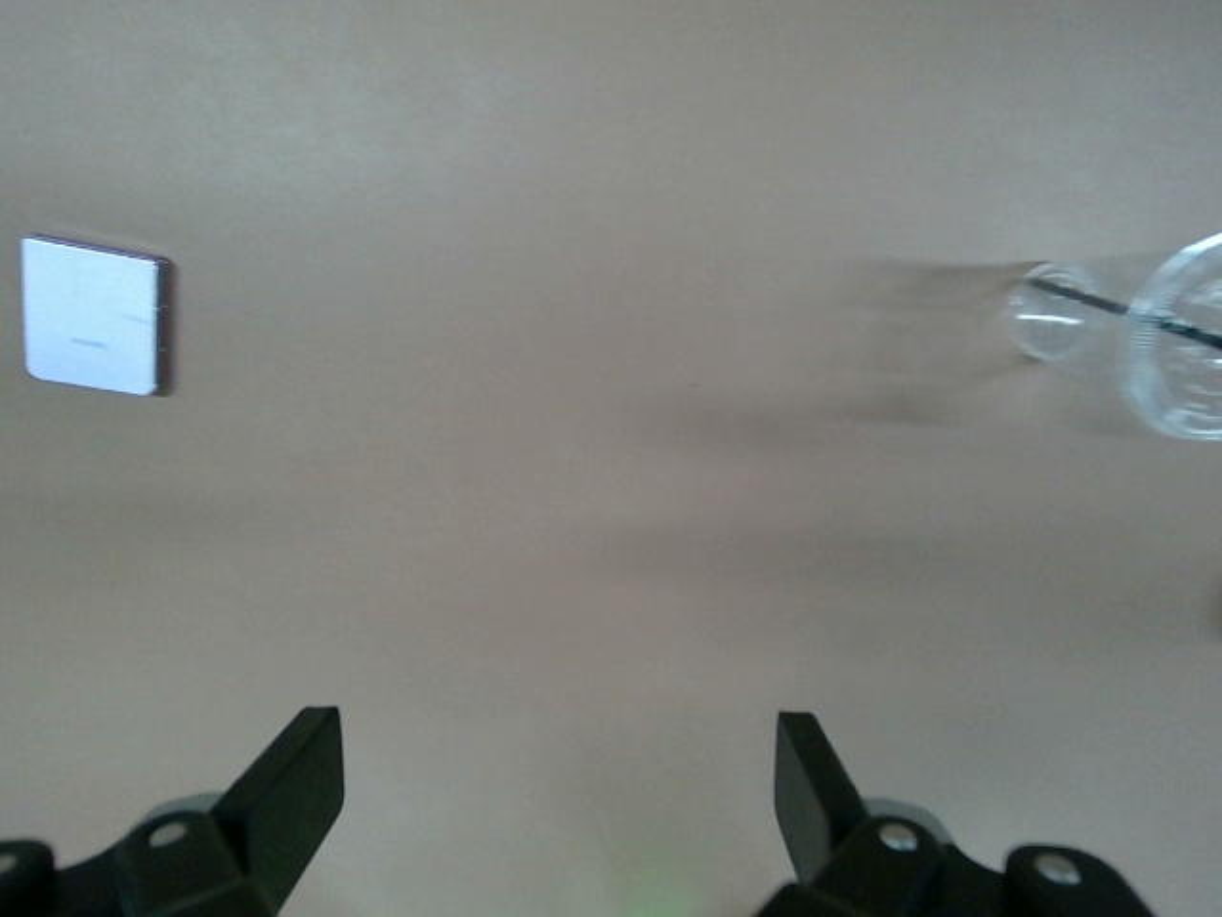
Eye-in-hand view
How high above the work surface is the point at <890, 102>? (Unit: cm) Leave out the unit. 0.0
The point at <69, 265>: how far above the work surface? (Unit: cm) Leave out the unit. 1.8
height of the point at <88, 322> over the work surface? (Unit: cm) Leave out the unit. 1.8
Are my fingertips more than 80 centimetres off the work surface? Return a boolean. False.
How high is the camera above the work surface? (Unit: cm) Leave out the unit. 47.4
